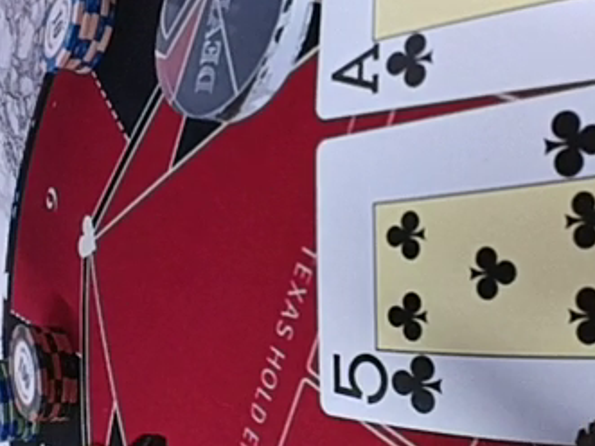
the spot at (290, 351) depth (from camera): 14.8 centimeters.
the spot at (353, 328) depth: 13.4 centimeters.
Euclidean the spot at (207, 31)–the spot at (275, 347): 8.8 centimeters.
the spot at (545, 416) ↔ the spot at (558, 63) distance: 6.4 centimeters.
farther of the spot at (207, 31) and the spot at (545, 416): The spot at (207, 31).
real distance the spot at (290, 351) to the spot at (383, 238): 3.9 centimeters.
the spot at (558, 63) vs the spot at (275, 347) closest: The spot at (558, 63).
